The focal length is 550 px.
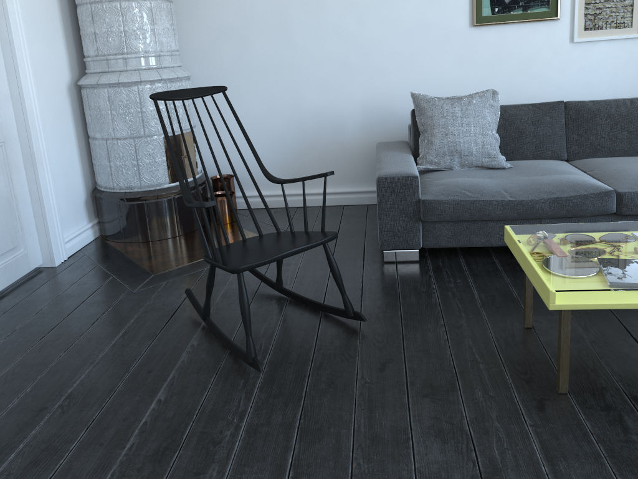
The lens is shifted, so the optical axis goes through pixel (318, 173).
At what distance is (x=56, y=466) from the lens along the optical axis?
1620mm

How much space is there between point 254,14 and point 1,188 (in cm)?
195

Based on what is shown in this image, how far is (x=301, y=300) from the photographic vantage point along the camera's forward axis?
254cm

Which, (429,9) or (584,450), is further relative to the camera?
(429,9)

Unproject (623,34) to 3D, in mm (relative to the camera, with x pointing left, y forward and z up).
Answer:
(-2006, 3609, 916)

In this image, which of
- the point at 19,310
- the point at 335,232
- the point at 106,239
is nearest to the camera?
the point at 335,232

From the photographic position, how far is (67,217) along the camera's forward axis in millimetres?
3418

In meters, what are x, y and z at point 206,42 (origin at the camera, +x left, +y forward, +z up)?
(0.80, 3.91, 0.94)

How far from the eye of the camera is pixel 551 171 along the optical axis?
3050 mm

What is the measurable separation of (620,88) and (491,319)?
2.26 meters

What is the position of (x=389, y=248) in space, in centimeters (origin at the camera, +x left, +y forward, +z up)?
(-37, 291, -39)

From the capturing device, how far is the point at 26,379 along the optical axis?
6.83 ft

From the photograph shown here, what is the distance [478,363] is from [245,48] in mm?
2707

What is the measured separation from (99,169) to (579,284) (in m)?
9.19

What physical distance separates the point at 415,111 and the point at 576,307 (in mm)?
1909

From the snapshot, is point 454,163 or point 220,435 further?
point 454,163

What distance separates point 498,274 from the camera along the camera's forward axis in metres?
2.71

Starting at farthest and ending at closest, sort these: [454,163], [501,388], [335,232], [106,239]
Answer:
1. [106,239]
2. [454,163]
3. [335,232]
4. [501,388]

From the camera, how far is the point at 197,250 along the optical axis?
10.9 ft

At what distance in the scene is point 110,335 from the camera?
237cm

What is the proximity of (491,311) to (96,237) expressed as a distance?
2.63 meters

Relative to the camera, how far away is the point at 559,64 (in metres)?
3.70

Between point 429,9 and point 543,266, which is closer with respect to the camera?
point 429,9
